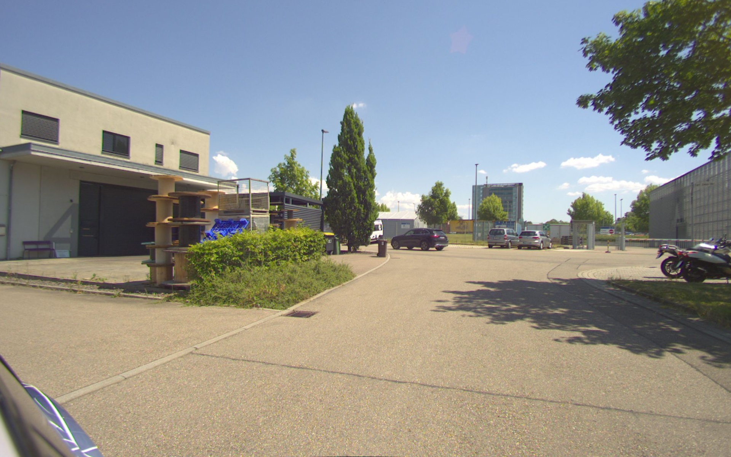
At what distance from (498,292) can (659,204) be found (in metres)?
64.4

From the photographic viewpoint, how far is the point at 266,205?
11.2m

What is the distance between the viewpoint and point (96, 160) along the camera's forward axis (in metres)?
19.0

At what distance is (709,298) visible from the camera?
7065 mm

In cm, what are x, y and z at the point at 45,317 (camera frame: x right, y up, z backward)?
(-549, -153, -663)

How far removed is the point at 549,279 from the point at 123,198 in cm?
2412

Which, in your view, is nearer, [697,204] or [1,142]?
[1,142]

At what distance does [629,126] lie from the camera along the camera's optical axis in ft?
31.3

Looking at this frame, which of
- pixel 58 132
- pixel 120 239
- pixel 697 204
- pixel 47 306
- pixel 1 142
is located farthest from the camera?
pixel 697 204

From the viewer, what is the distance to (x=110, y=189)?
75.2ft

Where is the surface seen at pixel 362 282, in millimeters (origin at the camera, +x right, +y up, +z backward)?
(75, -1588, -11279)

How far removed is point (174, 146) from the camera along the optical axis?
26351 mm

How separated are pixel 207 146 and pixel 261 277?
23605mm

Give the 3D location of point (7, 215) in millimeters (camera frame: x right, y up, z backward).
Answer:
(-16998, 547, -18297)

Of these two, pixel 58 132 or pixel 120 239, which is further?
pixel 120 239

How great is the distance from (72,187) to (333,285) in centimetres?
1905

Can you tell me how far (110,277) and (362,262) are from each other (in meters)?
10.2

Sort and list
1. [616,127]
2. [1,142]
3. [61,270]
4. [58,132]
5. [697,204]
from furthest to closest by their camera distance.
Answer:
[697,204] > [58,132] > [1,142] > [61,270] > [616,127]

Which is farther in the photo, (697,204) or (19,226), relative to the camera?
(697,204)

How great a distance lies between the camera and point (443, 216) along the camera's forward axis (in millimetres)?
37276

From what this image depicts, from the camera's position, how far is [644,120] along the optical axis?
29.0 ft

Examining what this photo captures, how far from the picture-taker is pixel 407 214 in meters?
58.0

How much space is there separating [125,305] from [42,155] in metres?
14.0
